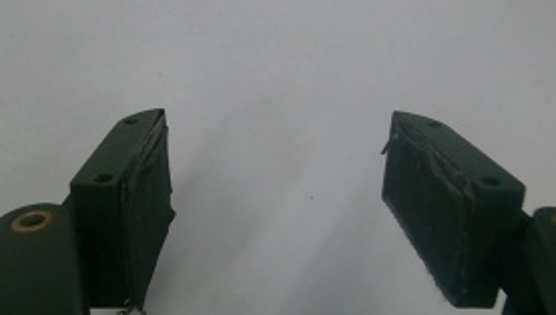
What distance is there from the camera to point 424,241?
0.09m

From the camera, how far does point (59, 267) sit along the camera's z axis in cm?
6.2

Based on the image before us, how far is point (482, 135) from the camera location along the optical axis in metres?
0.17

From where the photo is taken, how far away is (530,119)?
17.8 cm

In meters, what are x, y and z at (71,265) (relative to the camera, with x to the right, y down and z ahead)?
(-0.031, 0.016, 0.063)

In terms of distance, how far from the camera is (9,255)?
6.3 cm

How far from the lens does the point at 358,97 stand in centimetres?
15.9

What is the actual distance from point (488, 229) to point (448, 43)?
11.9 centimetres

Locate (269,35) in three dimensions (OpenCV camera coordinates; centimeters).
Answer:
(-0.3, -4.4, 15.5)

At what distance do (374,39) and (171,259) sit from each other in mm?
109

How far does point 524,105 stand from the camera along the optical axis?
0.18 meters

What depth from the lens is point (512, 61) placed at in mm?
183

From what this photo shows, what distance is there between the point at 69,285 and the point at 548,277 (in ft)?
0.22

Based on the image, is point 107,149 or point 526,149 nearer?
point 107,149

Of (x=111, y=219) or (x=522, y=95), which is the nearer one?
(x=111, y=219)

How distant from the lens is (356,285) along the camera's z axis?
14.0 cm

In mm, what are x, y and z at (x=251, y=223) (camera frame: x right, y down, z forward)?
(-8, 21, 136)

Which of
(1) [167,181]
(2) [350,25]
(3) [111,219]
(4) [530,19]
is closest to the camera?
(3) [111,219]

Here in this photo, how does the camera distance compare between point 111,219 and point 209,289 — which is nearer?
point 111,219

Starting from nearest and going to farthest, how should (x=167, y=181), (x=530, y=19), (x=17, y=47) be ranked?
(x=167, y=181)
(x=17, y=47)
(x=530, y=19)

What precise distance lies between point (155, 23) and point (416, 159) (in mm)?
97

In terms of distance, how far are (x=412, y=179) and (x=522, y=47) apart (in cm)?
12.5

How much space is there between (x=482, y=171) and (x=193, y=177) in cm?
8.3
